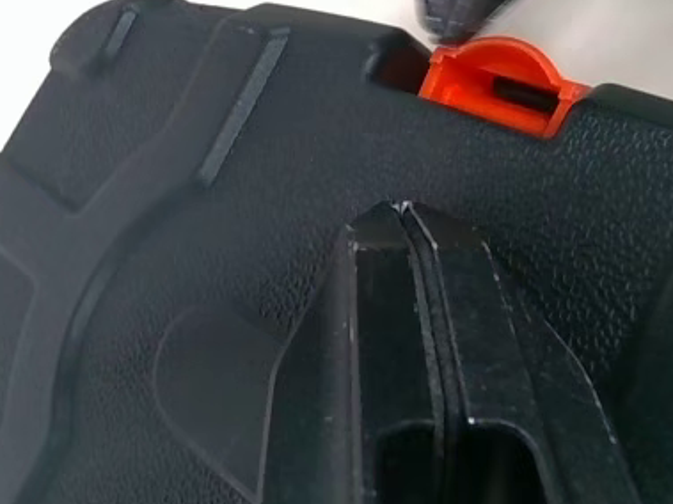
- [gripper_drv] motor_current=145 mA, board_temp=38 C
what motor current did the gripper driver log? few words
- 145 mA
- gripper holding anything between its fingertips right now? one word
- No
- What's the range from the camera to the spot at (265, 118) in mm? Return JSON.
- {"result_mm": 133}
- Relative to the camera, is the spot at (510, 176) farther off than the spot at (102, 279)? Return JSON.
- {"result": false}
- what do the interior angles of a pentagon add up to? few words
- 540 degrees
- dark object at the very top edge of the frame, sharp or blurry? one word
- Blurry
- Which is at a greater distance from the camera, the spot at (274, 199) or the spot at (643, 414)? Return JSON.
- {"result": "spot at (274, 199)"}
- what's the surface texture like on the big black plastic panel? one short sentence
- It has a pebbled, leather-like grain.
- Say the depth of the latch at (496, 84). Measure in mm. Return JSON.
- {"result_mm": 120}
